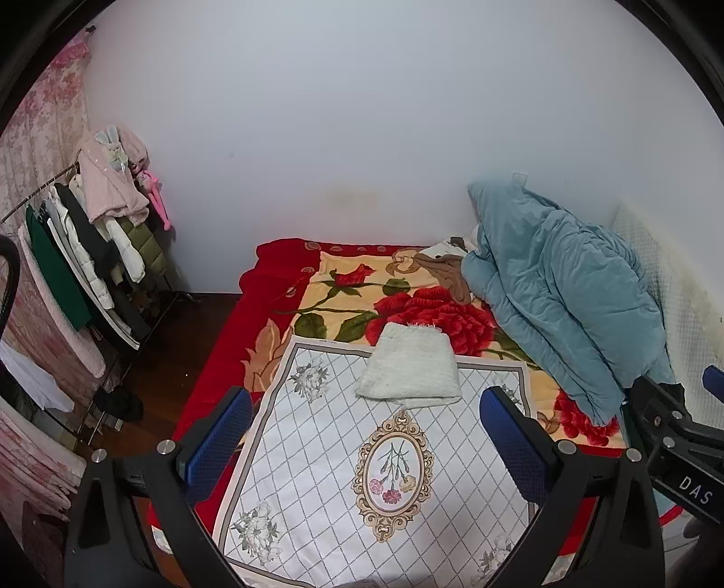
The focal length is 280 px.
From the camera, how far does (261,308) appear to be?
41.91 inches

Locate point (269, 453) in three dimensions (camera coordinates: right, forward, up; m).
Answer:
(-0.260, 0.653, -0.403)

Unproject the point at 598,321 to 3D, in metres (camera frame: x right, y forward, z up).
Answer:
(0.709, 0.622, -0.046)

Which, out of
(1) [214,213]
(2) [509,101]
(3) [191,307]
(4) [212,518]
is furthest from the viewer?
(3) [191,307]

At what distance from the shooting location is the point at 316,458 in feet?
2.10

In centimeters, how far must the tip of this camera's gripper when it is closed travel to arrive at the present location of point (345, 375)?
73.8

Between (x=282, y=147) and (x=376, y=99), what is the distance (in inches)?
18.72

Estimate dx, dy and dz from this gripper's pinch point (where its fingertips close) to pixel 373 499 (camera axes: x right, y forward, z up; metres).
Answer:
(0.021, 0.420, -0.428)

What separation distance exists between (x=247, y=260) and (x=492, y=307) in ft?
4.40

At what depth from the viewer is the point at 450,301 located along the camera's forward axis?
1.06 meters

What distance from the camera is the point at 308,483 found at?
58.3cm

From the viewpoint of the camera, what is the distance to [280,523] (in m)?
0.49

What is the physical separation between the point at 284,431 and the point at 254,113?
4.222 ft

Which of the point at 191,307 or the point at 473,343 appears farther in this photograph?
the point at 191,307

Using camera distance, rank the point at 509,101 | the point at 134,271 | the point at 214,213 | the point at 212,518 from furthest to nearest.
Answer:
the point at 214,213 → the point at 134,271 → the point at 509,101 → the point at 212,518

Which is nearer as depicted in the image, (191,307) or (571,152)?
(571,152)

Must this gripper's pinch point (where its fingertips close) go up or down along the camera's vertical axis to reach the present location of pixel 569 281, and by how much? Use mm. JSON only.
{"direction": "up", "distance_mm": 115}

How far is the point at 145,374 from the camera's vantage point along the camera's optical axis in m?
1.30

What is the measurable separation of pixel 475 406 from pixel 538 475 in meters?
0.75

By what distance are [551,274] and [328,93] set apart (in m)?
1.12

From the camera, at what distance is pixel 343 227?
4.389ft

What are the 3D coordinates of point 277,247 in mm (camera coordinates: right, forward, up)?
(-448, 1366, 303)

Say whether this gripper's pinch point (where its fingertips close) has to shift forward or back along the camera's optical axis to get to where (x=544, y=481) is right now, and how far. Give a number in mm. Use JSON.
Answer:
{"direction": "back", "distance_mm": 73}

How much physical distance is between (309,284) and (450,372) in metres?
0.69

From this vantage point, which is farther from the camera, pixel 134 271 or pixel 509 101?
pixel 134 271

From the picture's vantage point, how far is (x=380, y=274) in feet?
3.94

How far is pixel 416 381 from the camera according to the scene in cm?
76.7
